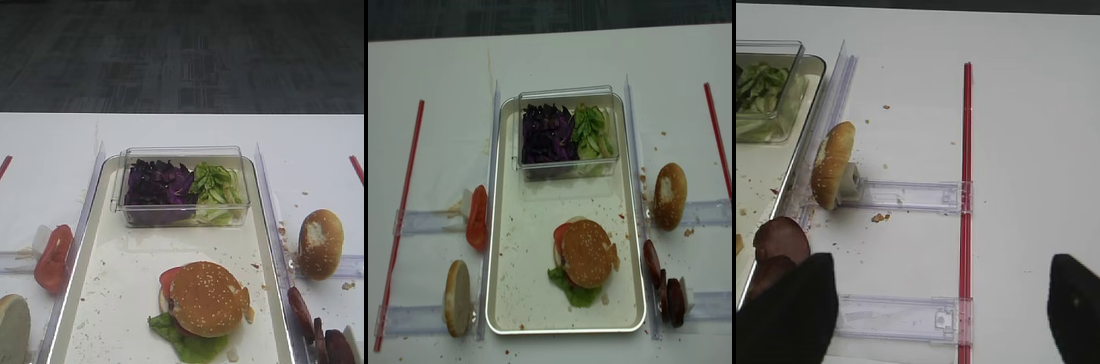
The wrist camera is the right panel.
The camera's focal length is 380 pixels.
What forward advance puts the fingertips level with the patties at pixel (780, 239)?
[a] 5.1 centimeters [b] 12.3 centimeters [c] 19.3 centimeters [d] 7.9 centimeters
[c]

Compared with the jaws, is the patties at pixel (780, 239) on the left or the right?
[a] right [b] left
[b]

